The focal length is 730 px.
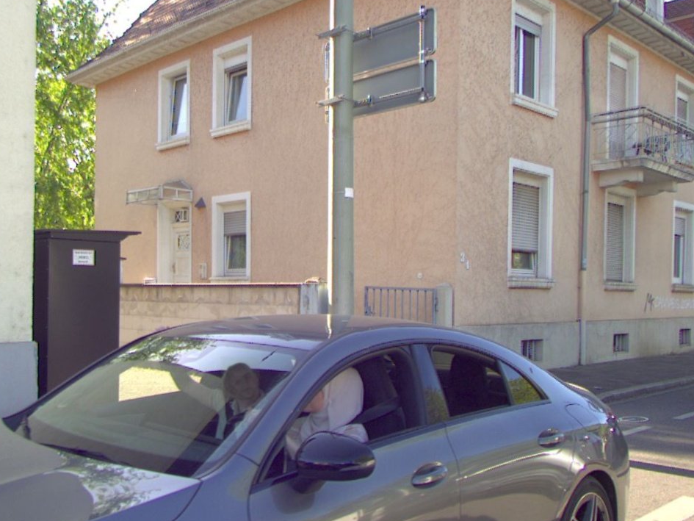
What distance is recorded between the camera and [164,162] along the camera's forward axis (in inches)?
711

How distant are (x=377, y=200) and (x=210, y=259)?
15.9 feet

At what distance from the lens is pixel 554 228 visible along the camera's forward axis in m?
15.3

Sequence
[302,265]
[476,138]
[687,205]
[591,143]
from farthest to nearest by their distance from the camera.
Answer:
1. [687,205]
2. [591,143]
3. [302,265]
4. [476,138]

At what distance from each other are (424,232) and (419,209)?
0.39 m

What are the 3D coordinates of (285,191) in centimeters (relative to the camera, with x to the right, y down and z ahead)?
(-131, -138, 1522)

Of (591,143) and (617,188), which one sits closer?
(591,143)

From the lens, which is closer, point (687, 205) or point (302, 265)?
point (302, 265)

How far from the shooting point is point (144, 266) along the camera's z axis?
18.5 metres

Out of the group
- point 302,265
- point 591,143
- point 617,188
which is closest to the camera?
point 302,265

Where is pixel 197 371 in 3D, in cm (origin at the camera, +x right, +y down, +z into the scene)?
(-81, 58, 389)

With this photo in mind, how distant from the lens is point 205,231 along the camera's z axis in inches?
666

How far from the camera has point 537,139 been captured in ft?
48.5

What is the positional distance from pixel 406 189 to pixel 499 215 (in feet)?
5.63

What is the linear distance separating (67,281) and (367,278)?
7441 mm

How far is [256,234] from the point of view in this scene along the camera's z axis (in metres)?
15.7

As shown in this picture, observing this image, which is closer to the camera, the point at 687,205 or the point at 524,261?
the point at 524,261

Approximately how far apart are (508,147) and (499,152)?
31cm

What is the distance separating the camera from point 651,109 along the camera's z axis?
53.2 feet

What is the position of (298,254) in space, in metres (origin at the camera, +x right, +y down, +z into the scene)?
(-1.02, -0.12, 14.95)

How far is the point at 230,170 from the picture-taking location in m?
16.4

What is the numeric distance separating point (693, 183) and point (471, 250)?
10937mm

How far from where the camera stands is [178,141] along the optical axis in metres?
17.5
